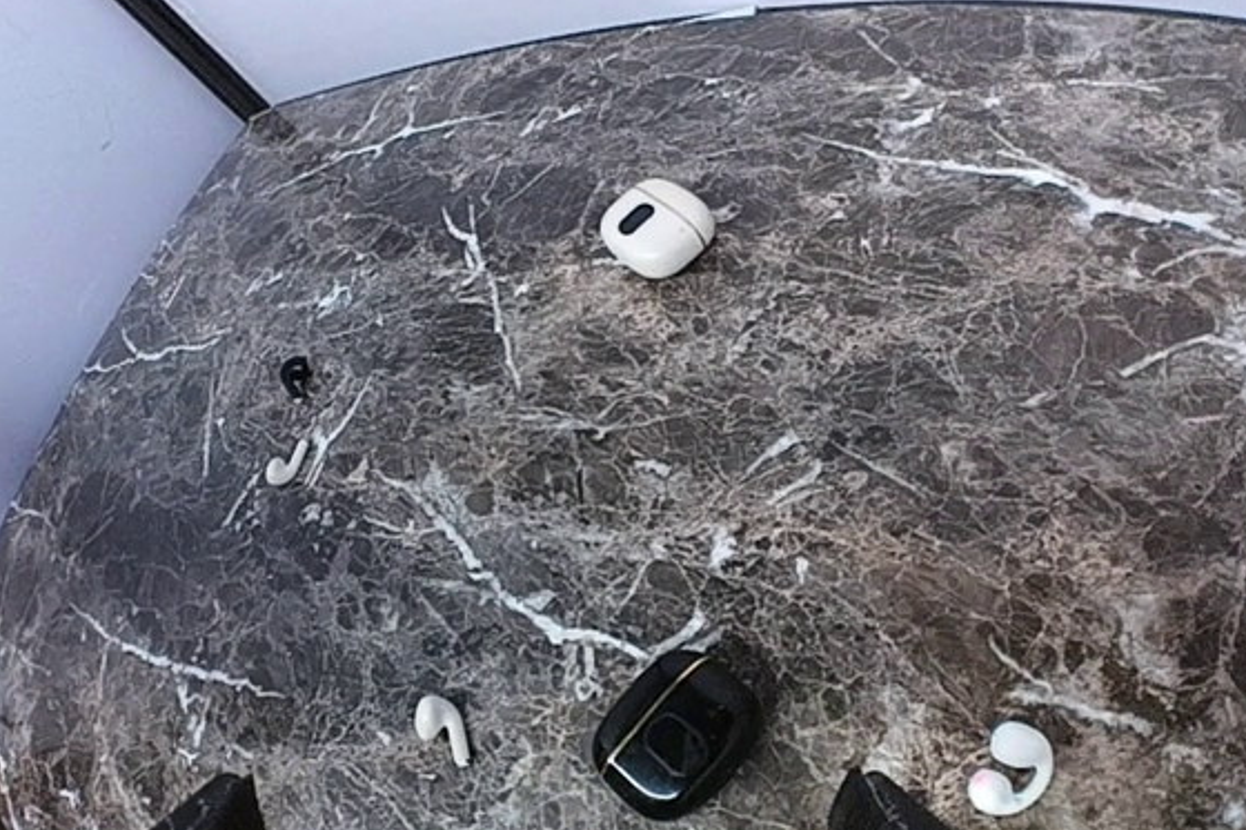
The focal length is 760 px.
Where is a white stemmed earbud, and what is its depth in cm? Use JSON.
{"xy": [439, 715], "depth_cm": 28.0}
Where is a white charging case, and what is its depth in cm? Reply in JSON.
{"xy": [657, 225], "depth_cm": 32.5}
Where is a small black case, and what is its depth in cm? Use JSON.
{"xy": [686, 724], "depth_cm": 21.8}
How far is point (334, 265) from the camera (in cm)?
50.2
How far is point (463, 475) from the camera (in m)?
0.346
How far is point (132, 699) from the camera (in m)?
0.400
